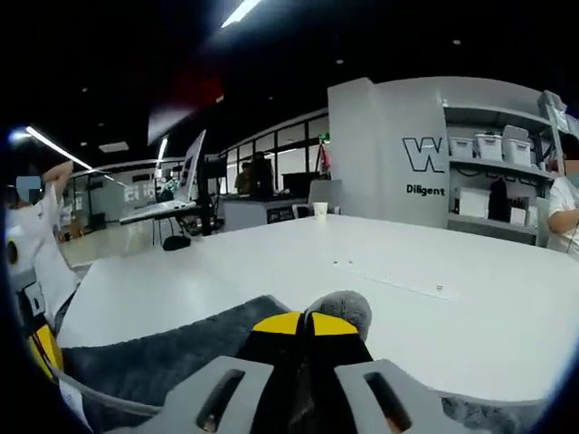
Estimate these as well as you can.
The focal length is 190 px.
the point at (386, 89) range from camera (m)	2.1
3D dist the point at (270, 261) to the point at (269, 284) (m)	0.1
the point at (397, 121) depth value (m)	2.1
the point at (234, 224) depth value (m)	3.0
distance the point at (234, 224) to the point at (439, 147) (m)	3.2
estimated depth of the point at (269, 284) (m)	0.3
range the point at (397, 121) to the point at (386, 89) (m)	0.6
